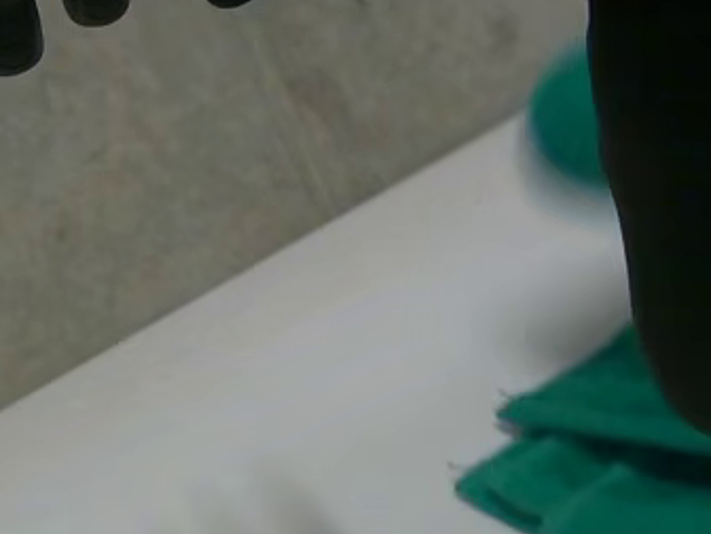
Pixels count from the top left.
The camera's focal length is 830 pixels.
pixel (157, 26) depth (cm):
64
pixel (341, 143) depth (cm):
72
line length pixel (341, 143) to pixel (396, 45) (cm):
9
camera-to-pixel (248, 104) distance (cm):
68
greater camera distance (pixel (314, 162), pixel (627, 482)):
pixel (314, 162)
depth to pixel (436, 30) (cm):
73
